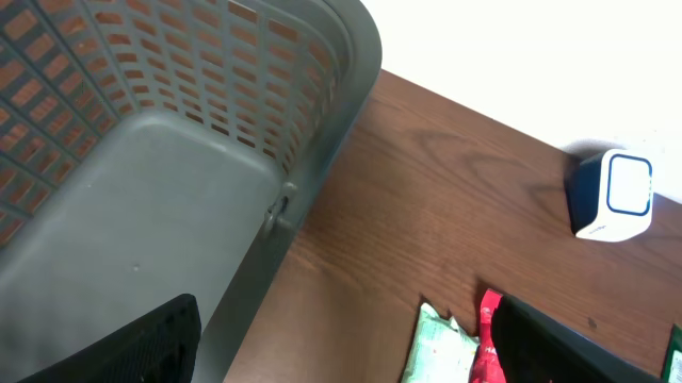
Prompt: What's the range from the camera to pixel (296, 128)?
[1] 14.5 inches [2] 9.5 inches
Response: 1

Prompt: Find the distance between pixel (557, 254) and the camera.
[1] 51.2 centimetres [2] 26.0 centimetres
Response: 1

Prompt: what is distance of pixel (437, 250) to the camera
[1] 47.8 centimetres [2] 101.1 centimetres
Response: 1

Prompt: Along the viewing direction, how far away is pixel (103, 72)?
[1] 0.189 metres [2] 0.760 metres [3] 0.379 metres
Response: 3

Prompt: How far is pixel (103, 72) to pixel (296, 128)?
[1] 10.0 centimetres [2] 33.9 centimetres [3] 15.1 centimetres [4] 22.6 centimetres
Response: 4

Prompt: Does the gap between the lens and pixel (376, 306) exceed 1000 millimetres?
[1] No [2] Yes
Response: 1

